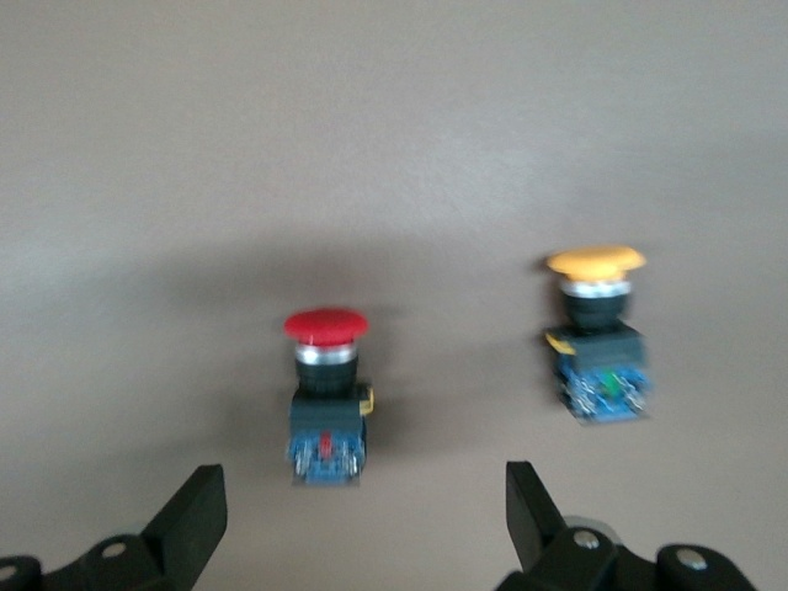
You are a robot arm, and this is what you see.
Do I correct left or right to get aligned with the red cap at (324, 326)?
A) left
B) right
A)
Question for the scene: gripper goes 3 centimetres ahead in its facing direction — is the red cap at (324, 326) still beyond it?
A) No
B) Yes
B)
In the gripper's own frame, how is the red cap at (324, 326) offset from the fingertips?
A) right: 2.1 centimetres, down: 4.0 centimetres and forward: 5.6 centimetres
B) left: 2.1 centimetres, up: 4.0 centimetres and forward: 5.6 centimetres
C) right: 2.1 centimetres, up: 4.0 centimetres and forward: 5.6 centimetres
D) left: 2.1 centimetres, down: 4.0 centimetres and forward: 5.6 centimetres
B)
